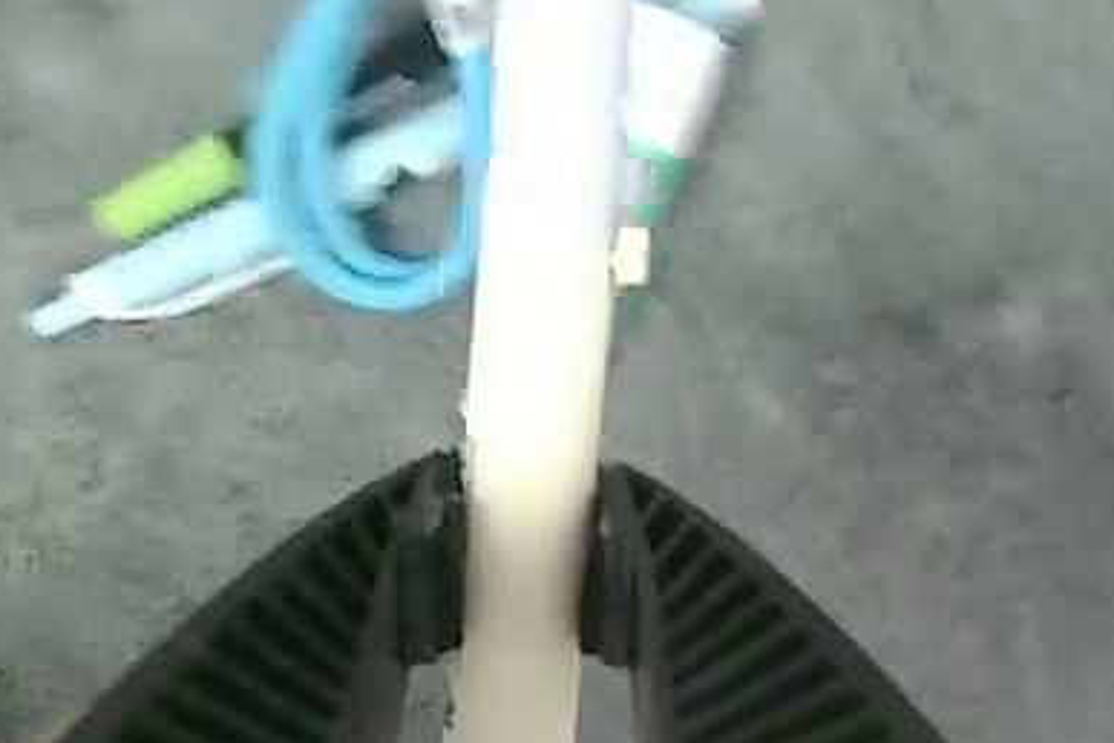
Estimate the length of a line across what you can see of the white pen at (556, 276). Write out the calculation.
Real span ~ 1.4 cm
Edge pixels: (475, 271), (613, 281)
Span in the image = sqrt((613 - 475)**2 + (281 - 271)**2) = 138 px
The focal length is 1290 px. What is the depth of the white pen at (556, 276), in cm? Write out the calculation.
Distance = focal length * real span / span in the image = 1290 * 1.4 / 138 = 13.1 cm
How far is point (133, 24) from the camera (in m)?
0.233
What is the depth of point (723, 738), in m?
0.095
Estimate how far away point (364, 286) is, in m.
0.236
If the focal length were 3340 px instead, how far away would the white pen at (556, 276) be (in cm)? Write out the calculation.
Distance = focal length * real span / span in the image = 3340 * 1.4 / 138 = 33.9 cm
